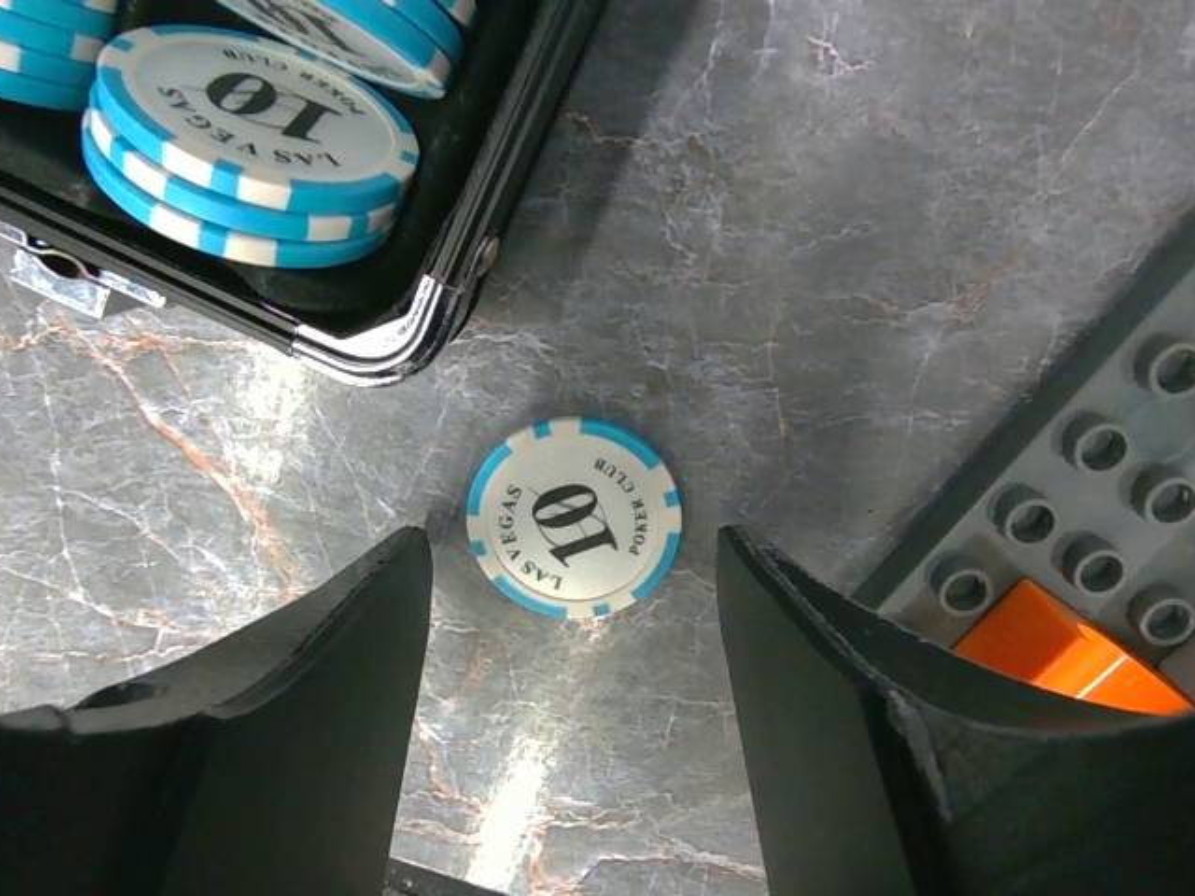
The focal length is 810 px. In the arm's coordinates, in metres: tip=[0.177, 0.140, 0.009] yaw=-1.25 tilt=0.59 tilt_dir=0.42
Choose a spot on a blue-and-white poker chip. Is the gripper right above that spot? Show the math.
Blue-and-white poker chip: pixel (576, 504)
Where the gripper would land: (575, 537)
Error right in the picture ≈ 0.000 m
Error up in the picture ≈ 0.006 m
Picture right, in the arm's axes = (cos(yaw), sin(yaw)) = (cos(-1.25), sin(-1.25)) = (0.315, -0.949)
Picture up, in the arm's axes = (-sin(yaw), cos(yaw)) = (0.949, 0.315)
Move = error right × picture right + error up × picture up = 0.000 × (0.315, -0.949) + 0.006 × (0.949, 0.315) = (0.006, 0.002) m
Goal = tip + move = (0.177, 0.140) + (0.006, 0.002) = (0.183, 0.142) m
Length of the move = √(0.006² + 0.002²) = 0.006 m
Lined up (within 0.02 m)? 0.006 < 0.02, so yes
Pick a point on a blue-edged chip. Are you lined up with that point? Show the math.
Blue-edged chip: pixel (230, 107)
Where the gripper would land: (575, 537)
Error right in the picture ≈ -0.041 m
Error up in the picture ≈ 0.071 m
Picture right, in the arm's axes = (cos(yaw), sin(yaw)) = (cos(-1.25), sin(-1.25)) = (0.315, -0.949)
Picture up, in the arm's axes = (-sin(yaw), cos(yaw)) = (0.949, 0.315)
Move = error right × picture right + error up × picture up = -0.041 × (0.315, -0.949) + 0.071 × (0.949, 0.315) = (0.054, 0.061) m
Goal = tip + move = (0.177, 0.140) + (0.054, 0.061) = (0.231, 0.201) m
Length of the move = √(0.054² + 0.061²) = 0.081 m
Lined up (within 0.02 m)? 0.081 ≥ 0.02, so no
